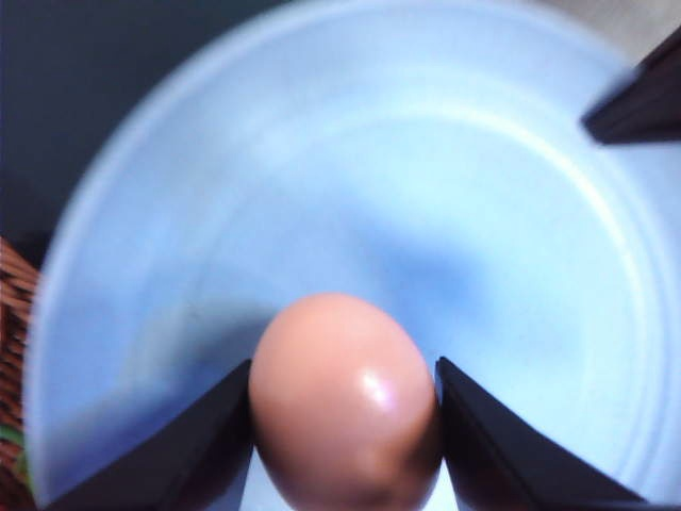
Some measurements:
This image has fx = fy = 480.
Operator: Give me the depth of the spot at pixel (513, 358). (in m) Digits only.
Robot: 0.167
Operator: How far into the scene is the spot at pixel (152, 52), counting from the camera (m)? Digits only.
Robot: 0.222
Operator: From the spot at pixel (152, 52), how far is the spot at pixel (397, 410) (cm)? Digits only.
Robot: 20.0
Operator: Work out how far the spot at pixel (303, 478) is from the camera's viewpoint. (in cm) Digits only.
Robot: 10.1
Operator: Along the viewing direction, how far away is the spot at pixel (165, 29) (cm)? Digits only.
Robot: 22.4
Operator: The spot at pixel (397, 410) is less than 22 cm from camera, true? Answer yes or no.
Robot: yes
